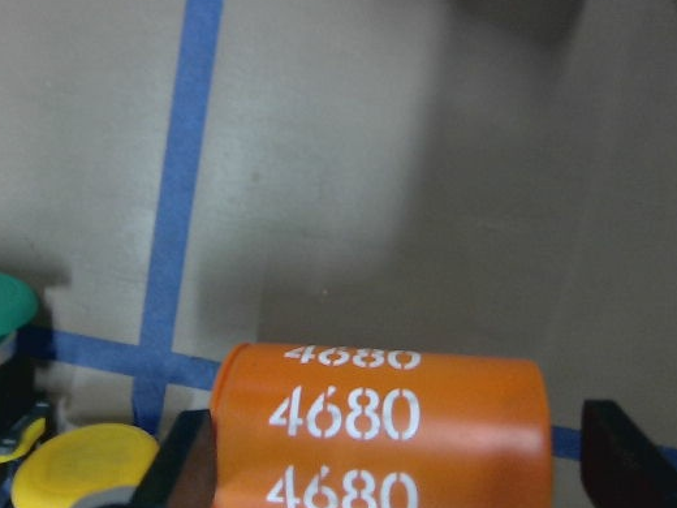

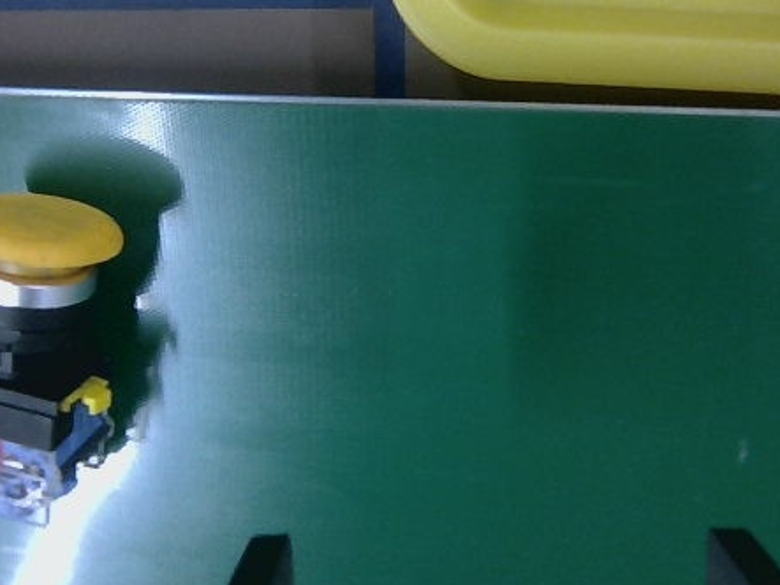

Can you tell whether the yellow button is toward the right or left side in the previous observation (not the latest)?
left
